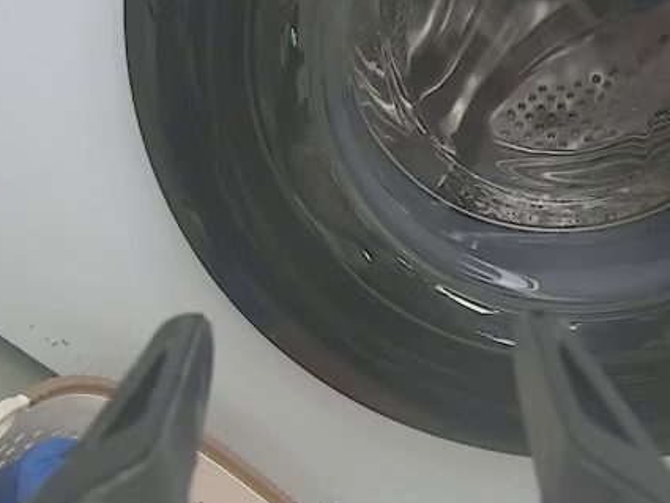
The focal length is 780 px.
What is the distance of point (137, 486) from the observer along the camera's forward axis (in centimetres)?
8.1

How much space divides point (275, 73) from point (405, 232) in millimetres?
139

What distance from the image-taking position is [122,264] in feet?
1.855

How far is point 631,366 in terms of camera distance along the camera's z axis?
1.582ft

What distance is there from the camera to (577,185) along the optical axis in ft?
1.702

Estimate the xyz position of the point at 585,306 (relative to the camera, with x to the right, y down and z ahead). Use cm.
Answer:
(16.5, 3.7, 50.7)

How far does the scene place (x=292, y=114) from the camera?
467 mm

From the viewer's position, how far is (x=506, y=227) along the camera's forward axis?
1.763ft

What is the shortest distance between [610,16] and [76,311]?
429 mm

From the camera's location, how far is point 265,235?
486mm

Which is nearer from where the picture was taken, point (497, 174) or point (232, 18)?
point (232, 18)

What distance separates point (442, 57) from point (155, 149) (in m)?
0.185

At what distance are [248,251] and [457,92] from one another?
0.551ft

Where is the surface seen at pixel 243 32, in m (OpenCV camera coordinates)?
(-0.050, -0.119, 0.433)

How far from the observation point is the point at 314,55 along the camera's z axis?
0.463 metres

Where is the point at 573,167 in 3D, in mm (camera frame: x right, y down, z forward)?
(157, -56, 513)

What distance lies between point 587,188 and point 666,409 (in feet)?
0.504

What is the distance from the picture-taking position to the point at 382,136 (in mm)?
515

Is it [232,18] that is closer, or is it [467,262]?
[232,18]

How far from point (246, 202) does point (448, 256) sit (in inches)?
5.61

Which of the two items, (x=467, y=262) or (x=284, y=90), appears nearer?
(x=284, y=90)
